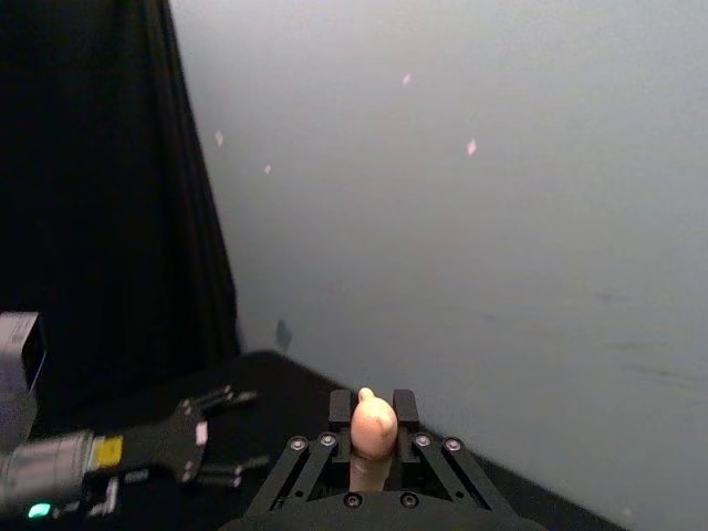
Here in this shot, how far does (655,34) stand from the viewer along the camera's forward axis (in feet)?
1.00

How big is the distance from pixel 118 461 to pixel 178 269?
0.68 meters

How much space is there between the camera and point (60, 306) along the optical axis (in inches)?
33.69

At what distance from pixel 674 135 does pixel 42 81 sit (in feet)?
3.25

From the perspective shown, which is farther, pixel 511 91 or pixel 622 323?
pixel 511 91

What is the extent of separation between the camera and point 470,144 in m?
0.44

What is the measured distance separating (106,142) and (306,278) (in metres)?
0.53

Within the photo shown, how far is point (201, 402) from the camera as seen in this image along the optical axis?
42.4 cm

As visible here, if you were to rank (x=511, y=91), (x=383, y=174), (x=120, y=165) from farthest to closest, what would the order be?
(x=120, y=165)
(x=383, y=174)
(x=511, y=91)

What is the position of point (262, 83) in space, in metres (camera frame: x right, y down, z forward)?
(-0.147, -0.302, 0.717)

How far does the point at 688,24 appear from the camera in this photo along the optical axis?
0.29 meters

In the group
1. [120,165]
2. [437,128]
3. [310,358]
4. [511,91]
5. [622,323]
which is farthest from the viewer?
[120,165]

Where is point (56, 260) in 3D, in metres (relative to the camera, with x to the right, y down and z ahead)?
(-0.578, -0.011, 0.848)

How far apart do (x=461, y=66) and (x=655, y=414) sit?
35.8 centimetres

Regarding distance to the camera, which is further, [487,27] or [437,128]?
[437,128]

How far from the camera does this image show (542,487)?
45.4 cm

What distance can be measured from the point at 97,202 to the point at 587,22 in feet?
2.93

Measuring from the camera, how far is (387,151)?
0.53 meters

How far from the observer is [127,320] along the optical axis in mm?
935

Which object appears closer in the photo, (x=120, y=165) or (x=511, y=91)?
(x=511, y=91)

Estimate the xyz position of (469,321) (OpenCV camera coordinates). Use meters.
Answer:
(0.134, 0.063, 0.493)

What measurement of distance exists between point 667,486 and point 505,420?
0.504ft

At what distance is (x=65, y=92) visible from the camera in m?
0.84
